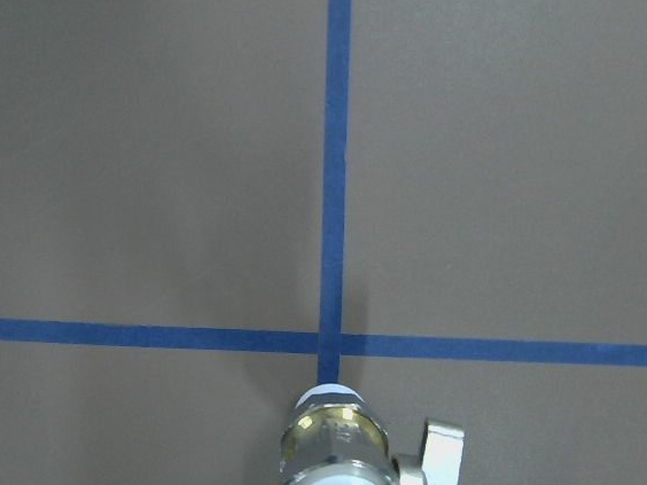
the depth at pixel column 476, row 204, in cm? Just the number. 23.9
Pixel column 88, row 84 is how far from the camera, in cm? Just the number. 22.9
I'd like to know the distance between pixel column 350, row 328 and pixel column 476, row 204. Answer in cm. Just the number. 7.9
